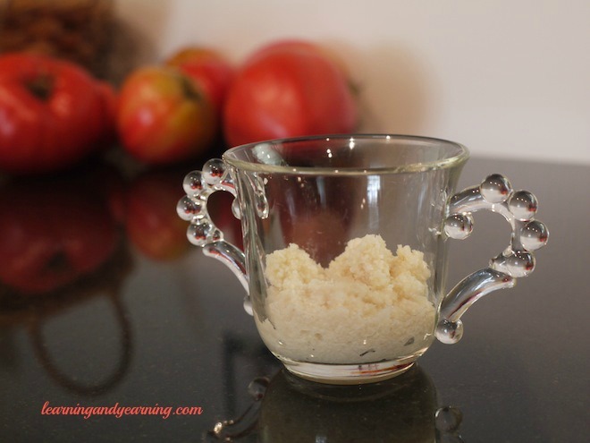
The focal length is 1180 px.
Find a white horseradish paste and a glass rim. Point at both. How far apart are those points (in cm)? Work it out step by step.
White horseradish paste: pixel (348, 303), depth ≈ 36.5 cm
Glass rim: pixel (347, 170), depth ≈ 36.2 cm
Offset in the image plane ≈ 4.1 cm
Depth offset = 36.5 - 36.2 = 0.3 cm
Total distance = √(offset in the image plane² + depth offset²) = √(4.1² + 0.3²) = 4.1 cm
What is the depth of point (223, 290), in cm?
49.8
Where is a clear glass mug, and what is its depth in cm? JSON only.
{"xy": [357, 247], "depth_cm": 37.2}
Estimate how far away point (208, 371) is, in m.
0.406
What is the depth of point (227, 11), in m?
0.845
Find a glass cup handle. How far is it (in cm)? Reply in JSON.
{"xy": [499, 265], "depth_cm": 37.3}
